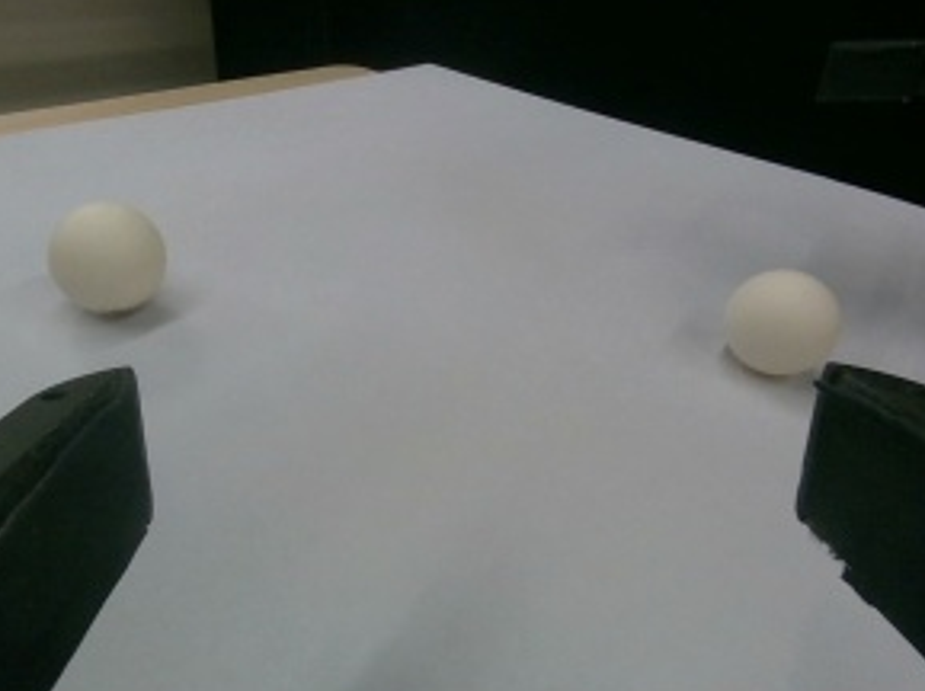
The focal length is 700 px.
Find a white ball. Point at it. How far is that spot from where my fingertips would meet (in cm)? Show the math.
Where the fingertips would meet: pixel (462, 395), depth ≈ 11.4 cm
White ball: pixel (782, 315), depth ≈ 24.9 cm
Forward = object depth − fingertip depth = 24.9 − 11.4 = 13.5 cm
Right of the fingertips ≈ 12.7 cm
Down from the fingertips ≈ -2.0 cm
Total distance = √(forward² + right² + down²) = √(13.5² + 12.7² + (-2.0)²) = 18.6 cm
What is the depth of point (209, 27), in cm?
164.0
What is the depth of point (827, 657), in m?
0.172
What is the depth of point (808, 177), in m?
0.488
